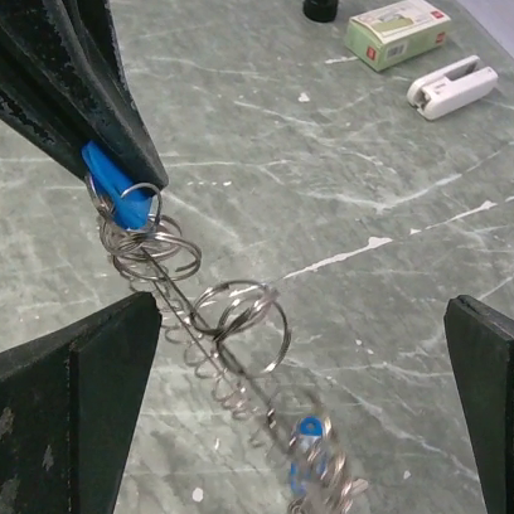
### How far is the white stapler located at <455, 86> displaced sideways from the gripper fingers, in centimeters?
Roughly 13.9cm to the right for the white stapler located at <455, 86>.

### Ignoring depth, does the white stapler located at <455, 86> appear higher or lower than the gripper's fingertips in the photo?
In the photo, the white stapler located at <455, 86> appears higher than the gripper's fingertips.

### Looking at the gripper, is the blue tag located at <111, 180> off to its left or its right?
left

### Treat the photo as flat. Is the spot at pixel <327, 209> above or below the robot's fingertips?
In the photo, the spot at pixel <327, 209> is above the robot's fingertips.

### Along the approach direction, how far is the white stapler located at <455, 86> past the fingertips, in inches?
Approx. 14.2in.

